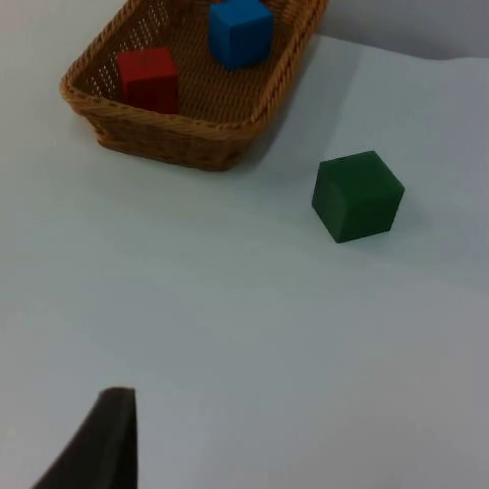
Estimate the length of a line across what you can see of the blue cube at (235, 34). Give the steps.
Physical size ≈ 6.5 cm
Opposite edges: (209, 34), (271, 34)
Size in pixels = 271 − 209 = 62 px
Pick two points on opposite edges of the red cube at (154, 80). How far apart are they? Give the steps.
Physical size ≈ 5.2 cm
Opposite edges: (121, 80), (177, 80)
Size in pixels = 177 − 121 = 56 px
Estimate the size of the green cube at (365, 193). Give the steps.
Physical size ≈ 7.3 cm
Opposite edges: (314, 206), (402, 184)
Size in pixels = √((402 − 314)² + (206 − 184)²) = 91 px
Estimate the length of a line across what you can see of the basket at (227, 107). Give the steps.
Physical size ≈ 20.4 cm
Opposite edges: (60, 85), (289, 85)
Size in pixels = 289 − 60 = 229 px
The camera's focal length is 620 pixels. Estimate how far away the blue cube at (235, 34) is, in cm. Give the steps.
Distance from the camera = focal length × physical size / size in pixels = 620 × 6.5 / 62 = 65.0 cm
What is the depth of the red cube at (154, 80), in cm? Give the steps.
Distance from the camera = focal length × physical size / size in pixels = 620 × 5.2 / 56 = 57.6 cm
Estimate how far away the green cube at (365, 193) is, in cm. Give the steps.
Distance from the camera = focal length × physical size / size in pixels = 620 × 7.3 / 91 = 49.7 cm
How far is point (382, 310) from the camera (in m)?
0.471
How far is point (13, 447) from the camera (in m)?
0.408
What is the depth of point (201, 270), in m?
0.501
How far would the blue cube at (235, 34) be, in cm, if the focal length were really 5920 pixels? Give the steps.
Distance from the camera = focal length × physical size / size in pixels = 5920 × 6.5 / 62 = 620.6 cm
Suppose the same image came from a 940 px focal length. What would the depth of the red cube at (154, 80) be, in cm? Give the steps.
Distance from the camera = focal length × physical size / size in pixels = 940 × 5.2 / 56 = 87.3 cm
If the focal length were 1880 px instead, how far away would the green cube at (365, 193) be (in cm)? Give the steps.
Distance from the camera = focal length × physical size / size in pixels = 1880 × 7.3 / 91 = 150.8 cm
